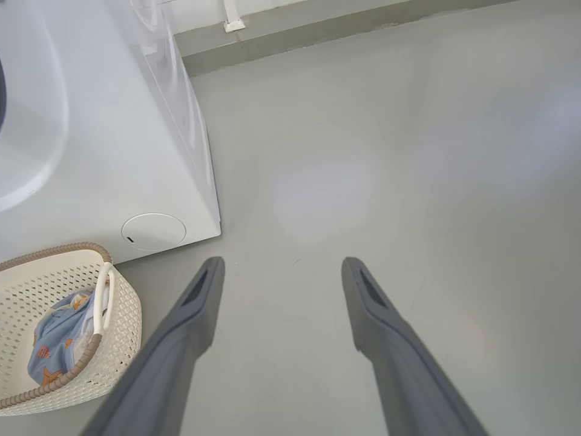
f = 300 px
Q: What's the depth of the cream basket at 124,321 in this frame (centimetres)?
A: 41.5 centimetres
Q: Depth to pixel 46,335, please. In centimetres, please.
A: 42.5 centimetres
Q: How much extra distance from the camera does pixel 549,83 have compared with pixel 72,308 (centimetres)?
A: 27.2 centimetres
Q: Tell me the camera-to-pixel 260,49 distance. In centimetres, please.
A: 97.0 centimetres
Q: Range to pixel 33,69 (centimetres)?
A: 29.3 centimetres
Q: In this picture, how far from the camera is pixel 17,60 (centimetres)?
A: 28.2 centimetres
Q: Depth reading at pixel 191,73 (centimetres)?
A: 96.5 centimetres
